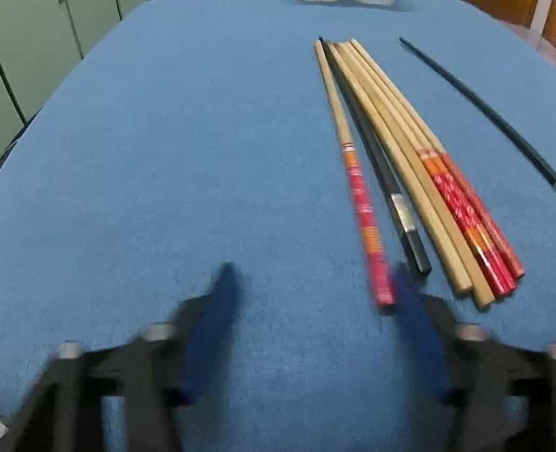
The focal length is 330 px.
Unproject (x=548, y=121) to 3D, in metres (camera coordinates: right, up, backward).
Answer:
(0.219, 0.081, -0.185)

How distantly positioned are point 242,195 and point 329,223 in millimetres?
44

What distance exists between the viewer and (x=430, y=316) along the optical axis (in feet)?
0.28

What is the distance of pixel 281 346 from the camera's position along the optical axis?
0.11 meters

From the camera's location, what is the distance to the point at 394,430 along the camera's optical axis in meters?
0.09

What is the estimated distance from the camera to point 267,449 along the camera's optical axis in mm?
91

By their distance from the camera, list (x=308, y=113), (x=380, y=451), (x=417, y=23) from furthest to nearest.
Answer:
(x=417, y=23)
(x=308, y=113)
(x=380, y=451)

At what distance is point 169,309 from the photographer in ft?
0.41

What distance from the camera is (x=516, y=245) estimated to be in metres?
0.13

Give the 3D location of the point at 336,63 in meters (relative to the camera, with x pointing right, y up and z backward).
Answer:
(0.043, 0.126, -0.226)

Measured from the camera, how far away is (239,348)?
11.4 cm

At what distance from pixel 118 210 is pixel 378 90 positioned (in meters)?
0.18

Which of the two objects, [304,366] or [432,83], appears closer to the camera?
[304,366]

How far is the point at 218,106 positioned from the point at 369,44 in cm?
16.1

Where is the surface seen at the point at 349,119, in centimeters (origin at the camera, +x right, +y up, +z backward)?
(4.3, 6.4, -18.7)

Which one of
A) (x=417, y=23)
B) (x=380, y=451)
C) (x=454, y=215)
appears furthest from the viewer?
(x=417, y=23)

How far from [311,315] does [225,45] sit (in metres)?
0.26

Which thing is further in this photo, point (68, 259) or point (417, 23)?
point (417, 23)

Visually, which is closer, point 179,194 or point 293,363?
point 293,363

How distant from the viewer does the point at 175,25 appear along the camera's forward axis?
1.051ft

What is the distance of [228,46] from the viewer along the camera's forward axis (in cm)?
26.5

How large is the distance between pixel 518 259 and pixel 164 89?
0.26 metres

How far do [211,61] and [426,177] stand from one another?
0.20m
